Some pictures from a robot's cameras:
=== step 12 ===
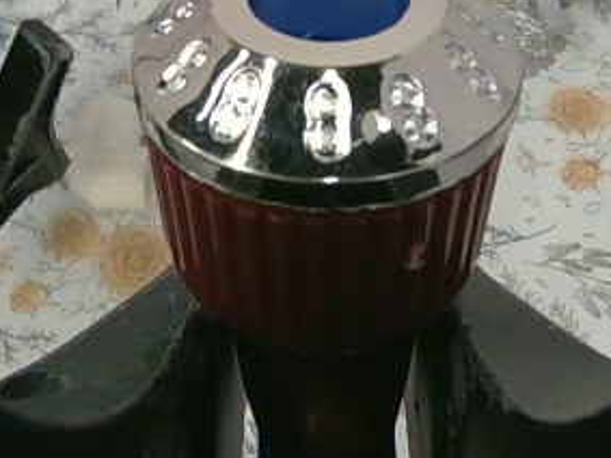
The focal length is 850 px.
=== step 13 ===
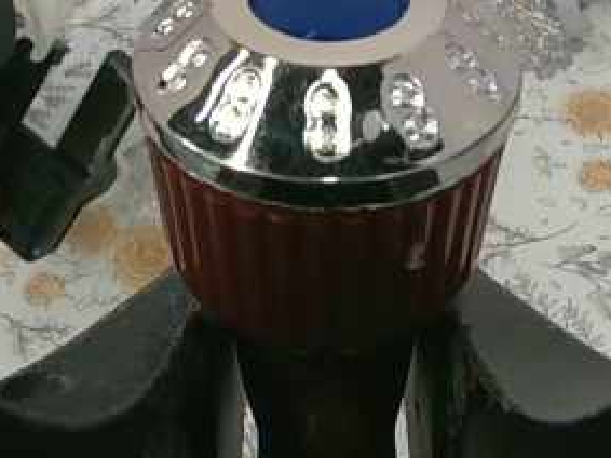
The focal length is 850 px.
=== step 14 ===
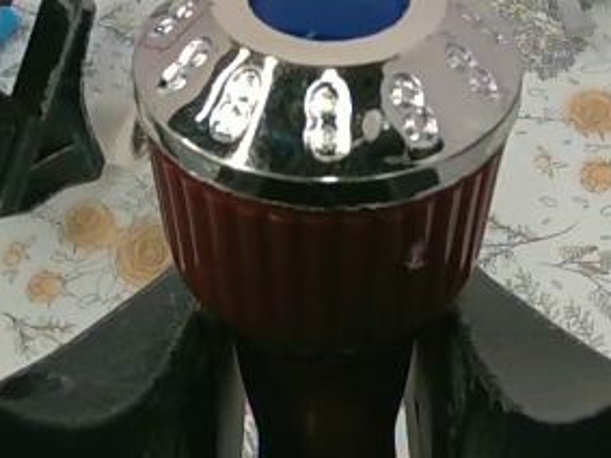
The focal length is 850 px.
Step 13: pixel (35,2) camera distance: 31.2 cm
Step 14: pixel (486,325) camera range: 9.3 cm
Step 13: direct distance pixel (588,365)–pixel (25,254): 32.9 cm
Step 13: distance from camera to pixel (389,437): 12.0 cm
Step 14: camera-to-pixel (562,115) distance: 45.6 cm
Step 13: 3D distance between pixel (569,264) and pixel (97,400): 37.9 cm
